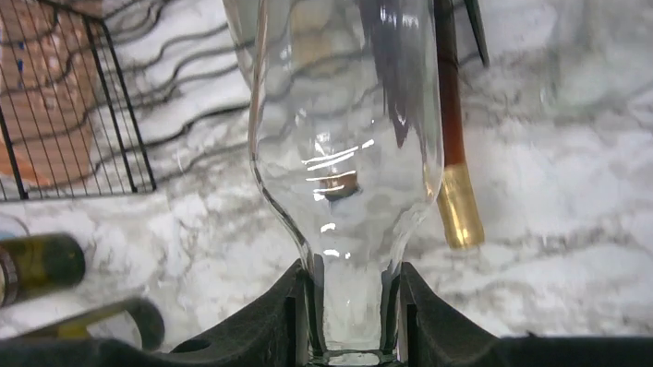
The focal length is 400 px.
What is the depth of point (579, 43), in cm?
30.6
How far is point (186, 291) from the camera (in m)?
0.441
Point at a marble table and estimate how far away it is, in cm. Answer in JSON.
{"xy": [617, 233], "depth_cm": 31.3}
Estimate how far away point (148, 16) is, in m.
0.415
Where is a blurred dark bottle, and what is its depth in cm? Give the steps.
Location: (30, 267)
Endpoints: (25, 237), (34, 297)
Span in pixels = √((34 - 25)² + (297 - 237)²) = 61 px
Physical span ≈ 6.7 cm
Depth = focal length × physical span / span in pixels = 400 × 6.7 / 61 = 43.9 cm
